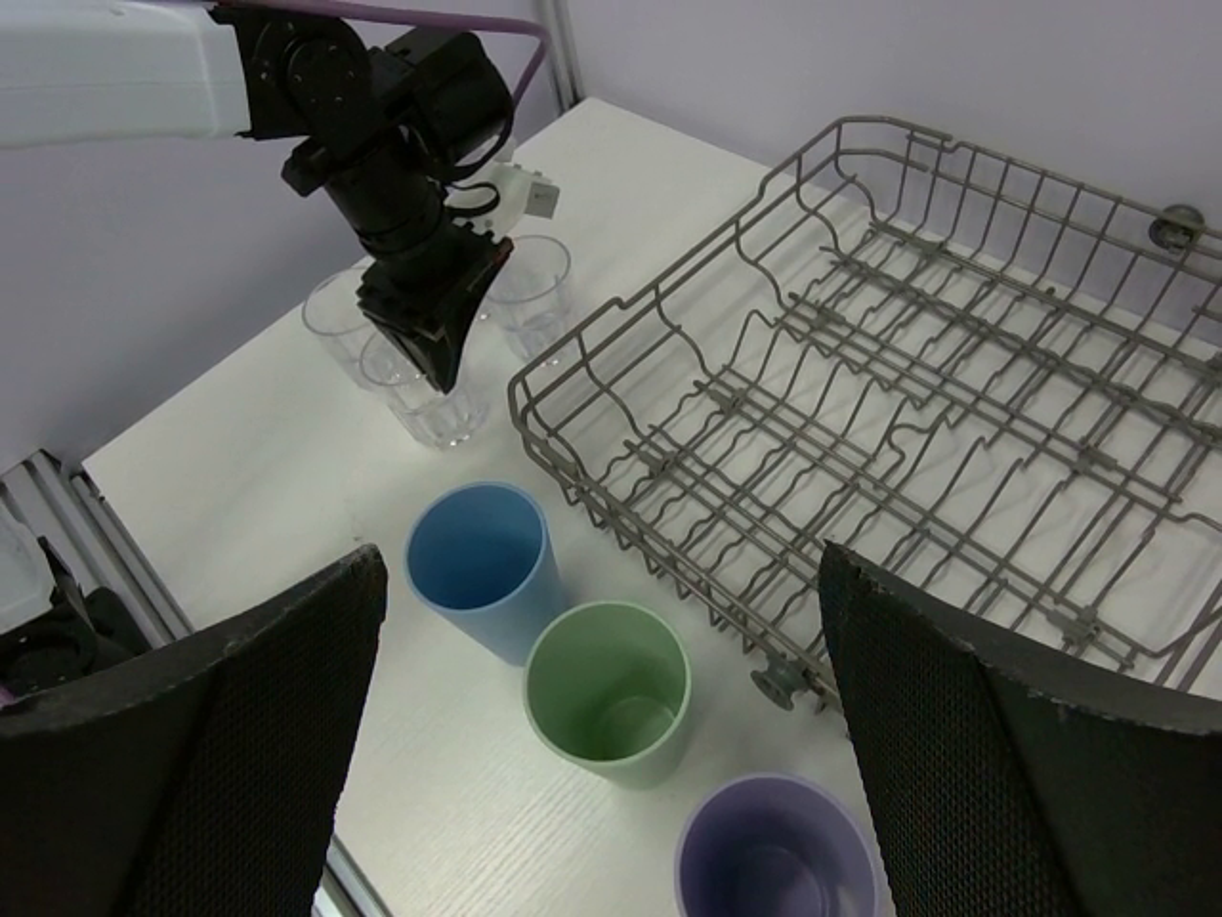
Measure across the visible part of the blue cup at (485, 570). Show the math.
True size ≈ 8.5 cm
Edge pixels: (449, 622), (534, 503)
Size in the image = √((534 − 449)² + (622 − 503)²) = 146 px
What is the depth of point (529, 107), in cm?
93.5
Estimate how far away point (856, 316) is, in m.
0.650
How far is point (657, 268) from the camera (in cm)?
72.7
